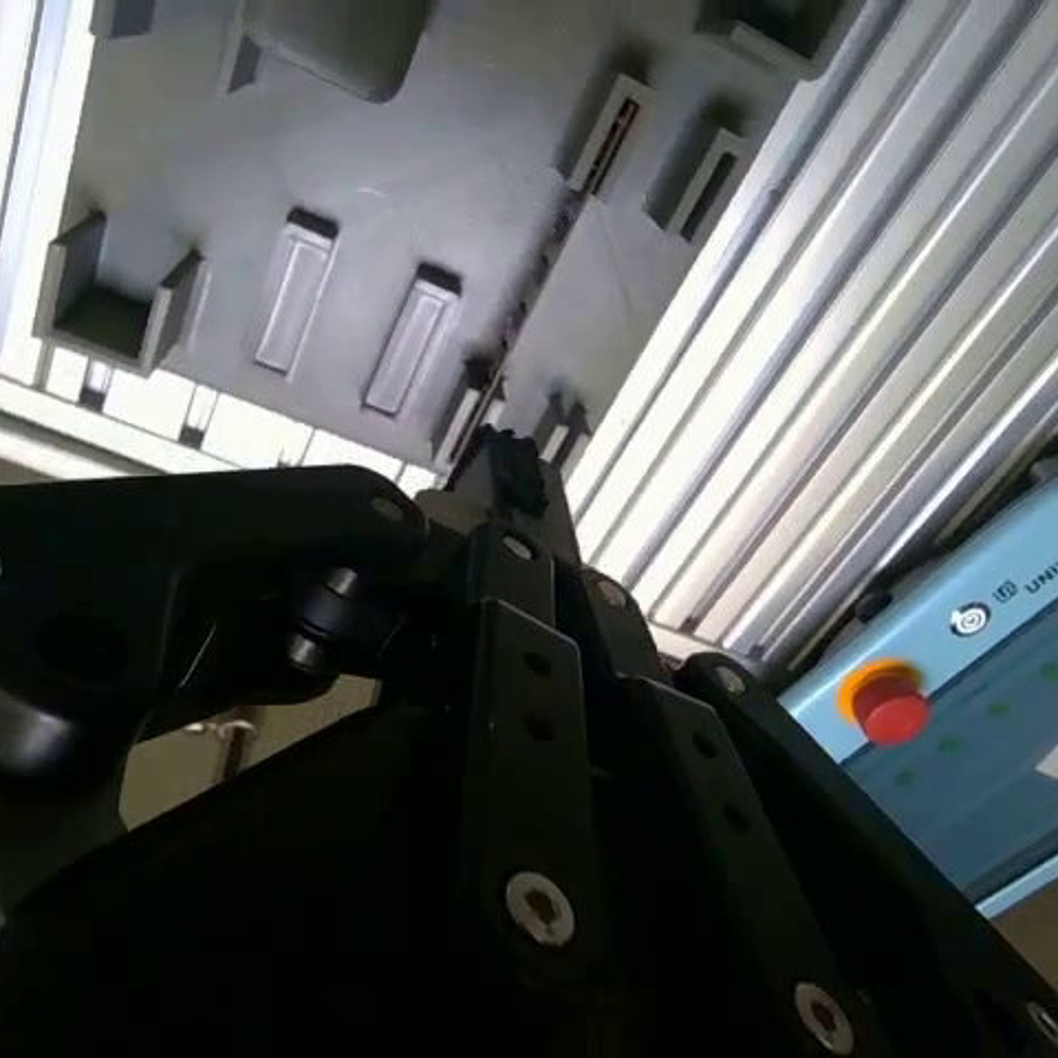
Would a ruler show the red button as wider than 13 millimetres? Write 1 for yes and 0 for no. 1
